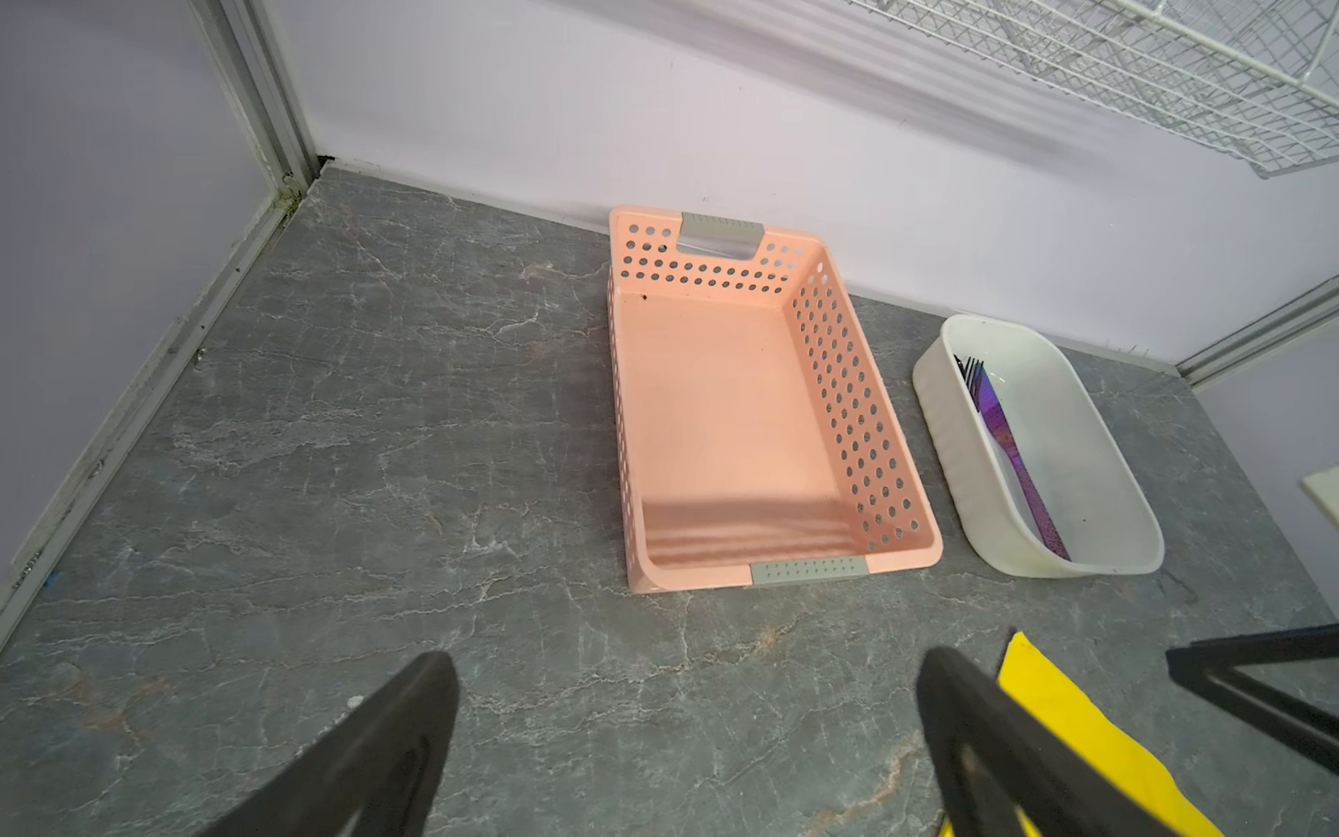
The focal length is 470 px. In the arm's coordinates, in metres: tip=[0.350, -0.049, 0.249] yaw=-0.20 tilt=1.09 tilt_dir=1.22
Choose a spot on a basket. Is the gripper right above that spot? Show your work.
Basket: at (774, 489)
Spot straight below the gripper: (568, 736)
Gap right in the picture ~ 0.151 m
Gap up in the picture ~ 0.162 m
Picture right, in the arm's axes = (cos(yaw), sin(yaw)) = (cos(-0.20), sin(-0.20)) = (0.980, -0.199)
Picture up, in the arm's axes = (-sin(yaw), cos(yaw)) = (0.199, 0.980)
Move = gap right * picture right + gap up * picture up = 0.151 * (0.980, -0.199) + 0.162 * (0.199, 0.980) = (0.180, 0.129) m
Target = tip + move = (0.350, -0.049) + (0.180, 0.129) = (0.530, 0.080) m
Distance to move = sqrt(0.180**2 + 0.129**2) = 0.221 m
Lined up (within 0.02 m)? 0.221 >= 0.02, so no
